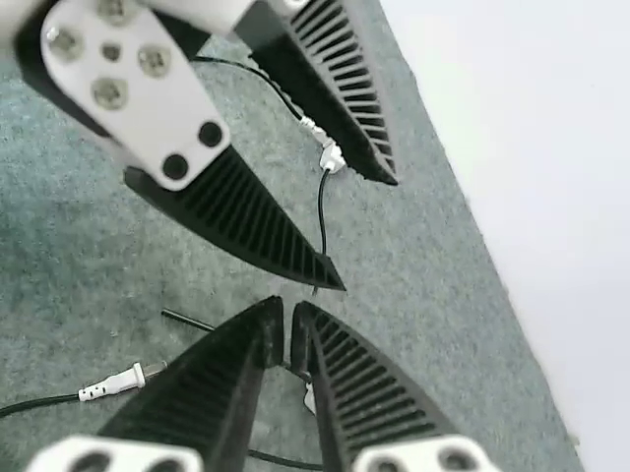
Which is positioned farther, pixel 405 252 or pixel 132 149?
pixel 405 252

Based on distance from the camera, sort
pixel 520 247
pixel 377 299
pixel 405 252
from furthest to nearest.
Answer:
pixel 520 247 → pixel 405 252 → pixel 377 299

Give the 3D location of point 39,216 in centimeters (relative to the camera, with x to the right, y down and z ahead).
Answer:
(-19.4, -1.3, 30.3)

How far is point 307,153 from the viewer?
0.455 m

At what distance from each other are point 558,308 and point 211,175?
20.89 inches

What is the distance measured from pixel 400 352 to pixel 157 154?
391mm

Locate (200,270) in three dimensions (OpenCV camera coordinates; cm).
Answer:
(-9.9, 2.7, 35.3)

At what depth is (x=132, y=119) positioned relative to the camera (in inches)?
3.31

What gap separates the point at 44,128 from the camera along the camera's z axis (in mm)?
323

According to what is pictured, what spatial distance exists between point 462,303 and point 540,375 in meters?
0.149

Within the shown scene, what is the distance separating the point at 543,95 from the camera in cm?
48.4

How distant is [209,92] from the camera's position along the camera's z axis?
0.411m

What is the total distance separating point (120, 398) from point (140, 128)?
268 millimetres

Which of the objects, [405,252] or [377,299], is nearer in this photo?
[377,299]

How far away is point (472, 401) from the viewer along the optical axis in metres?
0.475

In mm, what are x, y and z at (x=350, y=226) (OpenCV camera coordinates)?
(27, -10, 456)

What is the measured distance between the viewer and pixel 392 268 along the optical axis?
18.54 inches

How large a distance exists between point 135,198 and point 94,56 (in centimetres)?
28.5

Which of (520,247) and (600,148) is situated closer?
(600,148)

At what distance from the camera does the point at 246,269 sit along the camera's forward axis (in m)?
0.376

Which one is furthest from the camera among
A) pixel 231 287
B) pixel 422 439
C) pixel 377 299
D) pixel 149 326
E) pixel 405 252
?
pixel 405 252

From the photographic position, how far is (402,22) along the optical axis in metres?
0.595

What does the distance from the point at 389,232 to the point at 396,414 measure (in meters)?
0.403
